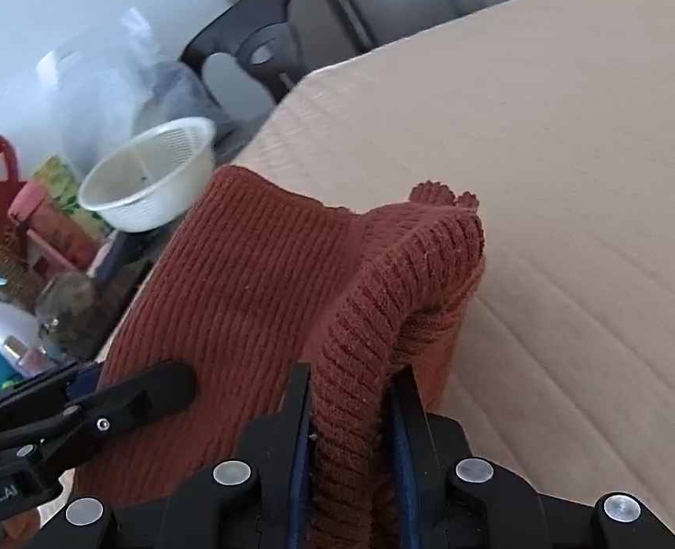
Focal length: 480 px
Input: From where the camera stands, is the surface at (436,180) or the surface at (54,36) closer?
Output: That's the surface at (436,180).
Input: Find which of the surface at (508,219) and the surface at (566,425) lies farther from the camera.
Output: Farther: the surface at (508,219)
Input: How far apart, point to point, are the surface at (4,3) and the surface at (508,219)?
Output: It's about 43.2 inches.
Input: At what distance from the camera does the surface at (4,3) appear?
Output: 29.2 inches, roughly.
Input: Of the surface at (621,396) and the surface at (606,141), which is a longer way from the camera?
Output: The surface at (606,141) is further.
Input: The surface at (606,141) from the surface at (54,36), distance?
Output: I'd say 41.9 inches.
